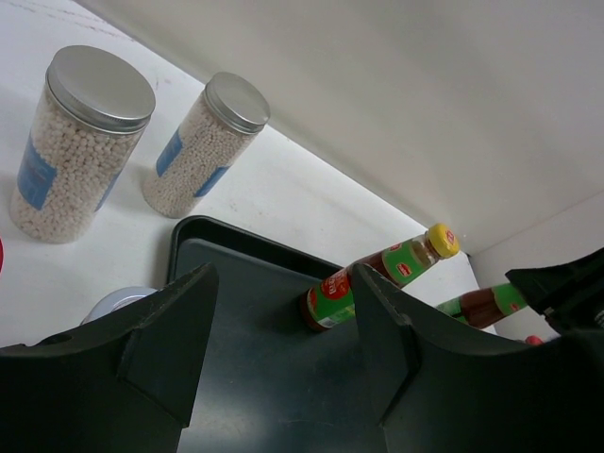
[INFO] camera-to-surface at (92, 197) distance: 10.5 inches
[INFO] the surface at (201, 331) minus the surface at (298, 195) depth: -17.1 inches
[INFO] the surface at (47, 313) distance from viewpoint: 10.5 inches
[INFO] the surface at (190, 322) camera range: 4.6 inches
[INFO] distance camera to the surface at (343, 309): 15.8 inches
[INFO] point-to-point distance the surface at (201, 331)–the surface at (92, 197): 7.4 inches
